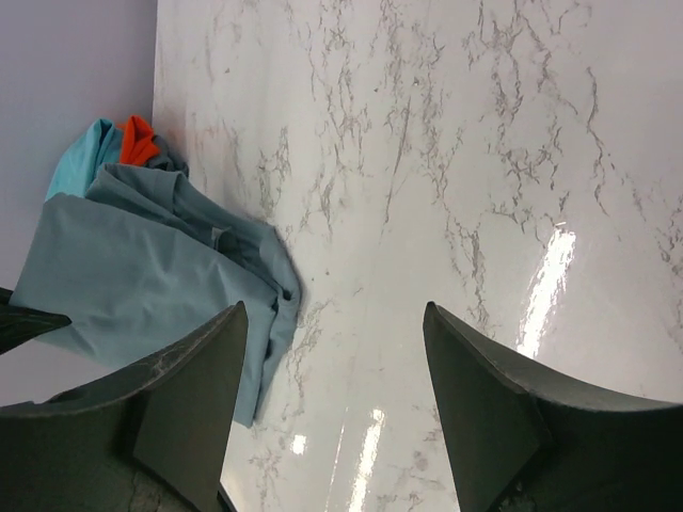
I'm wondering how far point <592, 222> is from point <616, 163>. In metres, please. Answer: 0.028 metres
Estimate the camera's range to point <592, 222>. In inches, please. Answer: 7.8 inches
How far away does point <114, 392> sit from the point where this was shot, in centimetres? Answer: 7.5 centimetres
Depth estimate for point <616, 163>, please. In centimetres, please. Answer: 18.9 centimetres
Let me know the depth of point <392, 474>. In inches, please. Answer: 12.3 inches
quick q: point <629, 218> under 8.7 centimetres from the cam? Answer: no
